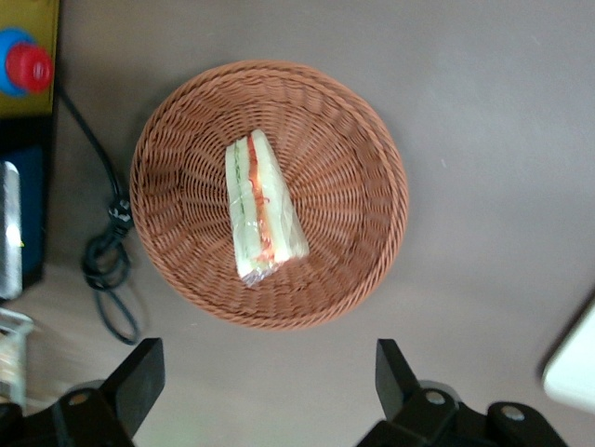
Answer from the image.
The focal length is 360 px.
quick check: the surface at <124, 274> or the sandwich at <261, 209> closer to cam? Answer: sandwich at <261, 209>
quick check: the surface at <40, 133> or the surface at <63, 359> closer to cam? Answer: surface at <40, 133>
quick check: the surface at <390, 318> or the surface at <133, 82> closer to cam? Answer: surface at <133, 82>
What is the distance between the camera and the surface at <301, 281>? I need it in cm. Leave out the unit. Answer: 44.5
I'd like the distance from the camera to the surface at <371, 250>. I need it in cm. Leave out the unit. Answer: 39.9
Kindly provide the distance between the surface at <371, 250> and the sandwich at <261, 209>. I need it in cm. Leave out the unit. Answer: 13.6
